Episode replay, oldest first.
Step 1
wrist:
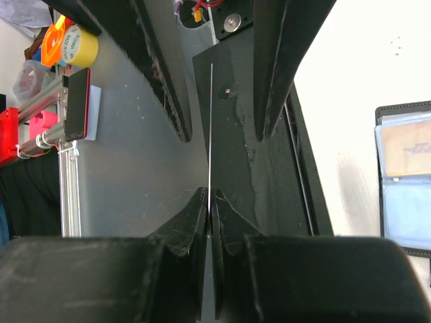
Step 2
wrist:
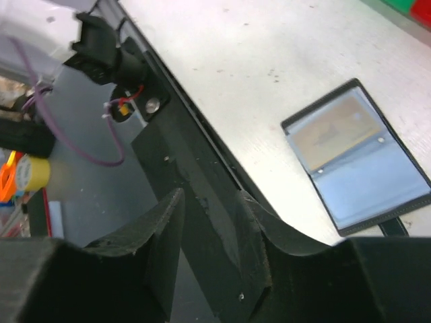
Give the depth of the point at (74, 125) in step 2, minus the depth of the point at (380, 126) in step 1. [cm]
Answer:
34.2 cm
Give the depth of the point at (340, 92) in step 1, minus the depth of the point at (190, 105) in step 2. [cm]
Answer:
-12.6 cm
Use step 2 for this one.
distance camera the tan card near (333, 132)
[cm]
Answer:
about 31.0 cm
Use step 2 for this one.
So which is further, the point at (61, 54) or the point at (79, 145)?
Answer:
the point at (79, 145)
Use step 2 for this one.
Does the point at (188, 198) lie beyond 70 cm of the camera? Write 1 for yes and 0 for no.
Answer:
0
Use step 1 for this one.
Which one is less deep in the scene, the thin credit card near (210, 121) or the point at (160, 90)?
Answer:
the point at (160, 90)
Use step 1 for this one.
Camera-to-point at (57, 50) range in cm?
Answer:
about 64.4 cm
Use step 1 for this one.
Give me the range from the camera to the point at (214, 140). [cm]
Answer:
about 41.3 cm
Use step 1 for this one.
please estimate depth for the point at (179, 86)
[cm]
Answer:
about 9.3 cm
